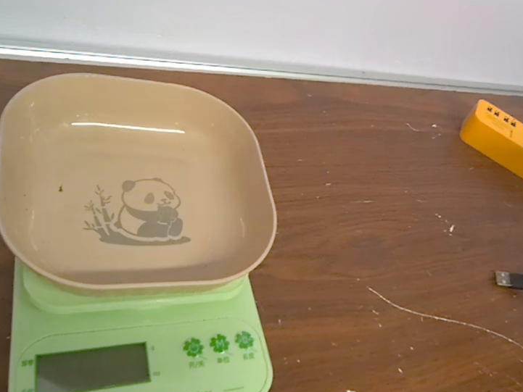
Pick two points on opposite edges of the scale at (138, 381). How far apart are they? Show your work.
True span ~ 13.2 cm
Opposite edges: (11, 351), (270, 363)
Span in pixels = sqrt((270 - 11)**2 + (363 - 351)**2) = 259 px
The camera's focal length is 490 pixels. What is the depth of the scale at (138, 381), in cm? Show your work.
Depth = focal length * true span / span in pixels = 490 * 13.2 / 259 = 25.0 cm
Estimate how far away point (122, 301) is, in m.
0.260
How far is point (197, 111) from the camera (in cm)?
33.0
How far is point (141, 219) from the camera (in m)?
0.291
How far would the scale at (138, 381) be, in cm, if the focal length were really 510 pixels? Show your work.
Depth = focal length * true span / span in pixels = 510 * 13.2 / 259 = 26.0 cm
